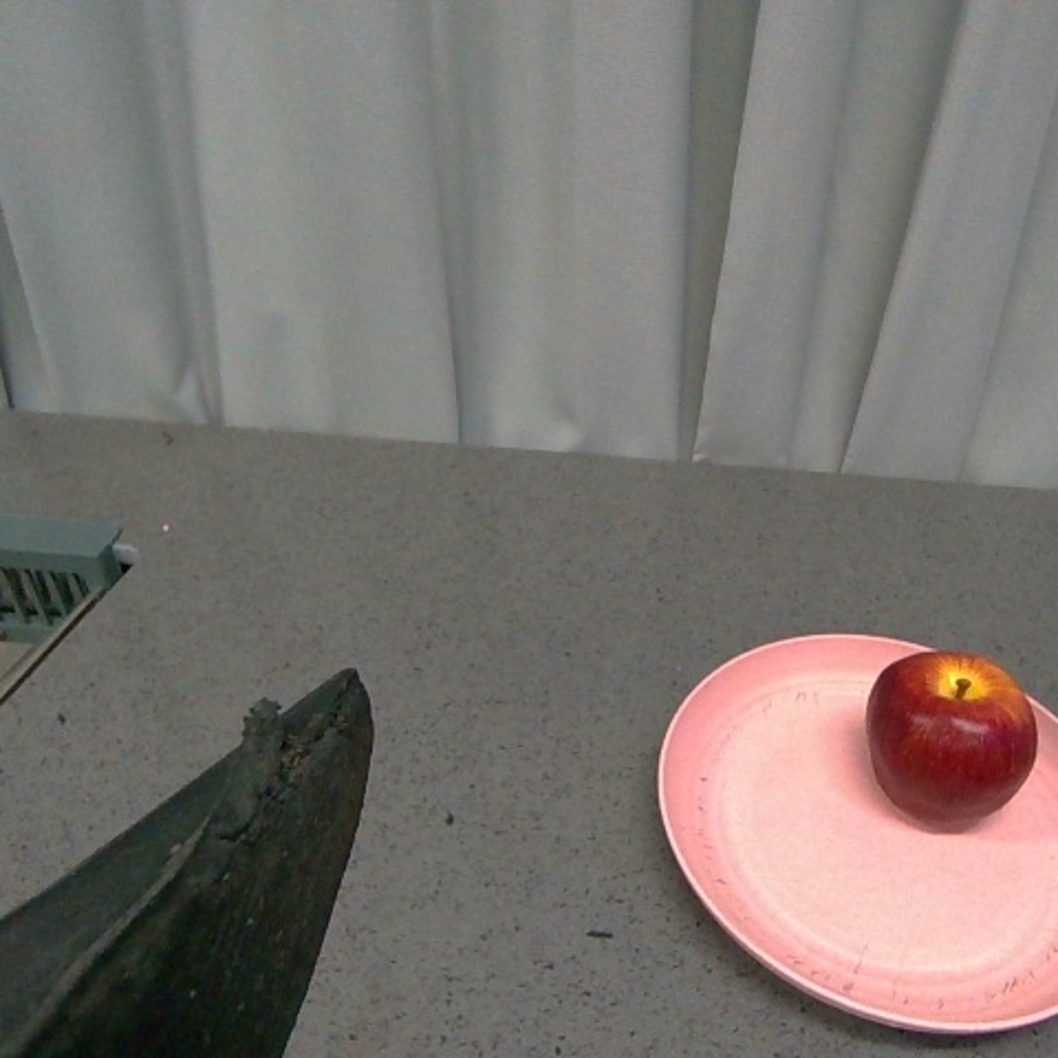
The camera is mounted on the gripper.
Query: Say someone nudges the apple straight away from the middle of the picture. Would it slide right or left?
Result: Right
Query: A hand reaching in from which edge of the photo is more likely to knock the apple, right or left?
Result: Right
